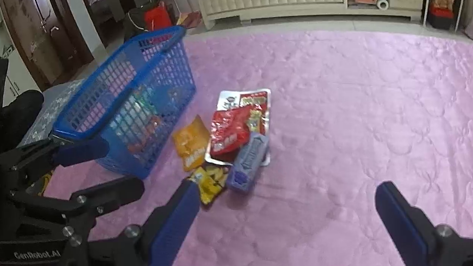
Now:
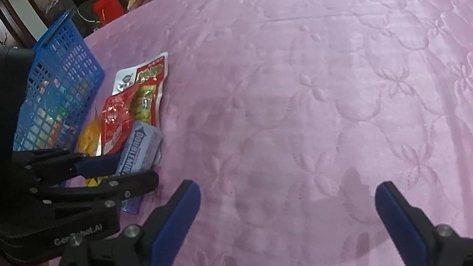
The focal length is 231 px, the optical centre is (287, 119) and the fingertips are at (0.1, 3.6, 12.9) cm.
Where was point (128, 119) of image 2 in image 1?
[243, 131]
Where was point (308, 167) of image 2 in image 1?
[371, 176]
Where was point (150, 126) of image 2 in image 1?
[265, 138]
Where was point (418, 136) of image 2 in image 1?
[431, 166]
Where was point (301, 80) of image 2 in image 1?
[367, 127]
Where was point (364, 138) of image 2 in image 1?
[401, 164]
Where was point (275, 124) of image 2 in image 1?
[352, 151]
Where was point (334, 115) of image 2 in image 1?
[385, 150]
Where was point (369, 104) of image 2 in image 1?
[405, 146]
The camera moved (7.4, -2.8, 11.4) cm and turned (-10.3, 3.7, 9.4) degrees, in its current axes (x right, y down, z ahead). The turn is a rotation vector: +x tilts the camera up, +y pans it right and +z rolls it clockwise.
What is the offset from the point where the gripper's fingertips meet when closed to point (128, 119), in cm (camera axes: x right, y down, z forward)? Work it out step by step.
Match in image 1: (243, 131)
Lens distortion: too large to triangulate
Depth ~ 18.4 cm
Right of the camera ~ -15.3 cm
Down from the camera ~ 0.0 cm
From the fingertips = (right, down, depth) - fingertips = (-15.3, 0.0, 18.4) - (0.1, 3.6, 12.9) = (-15.4, -3.6, 5.5) cm
If I closed now, would that point be between the fingertips? no
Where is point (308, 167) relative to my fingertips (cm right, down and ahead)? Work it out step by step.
Match in image 1: (371, 176)
Lens distortion: too large to triangulate
Depth ~ 15.5 cm
Right of the camera = (x - centre x) * depth / focal length = (308 - 287) * 15.5 / 231 = 1.4 cm
Down from the camera = (y - centre y) * depth / focal length = (167 - 119) * 15.5 / 231 = 3.2 cm
From the fingertips = (right, down, depth) - fingertips = (1.4, 3.2, 15.5) - (0.1, 3.6, 12.9) = (1.3, -0.4, 2.6) cm
If I closed now, would that point be between the fingertips? no
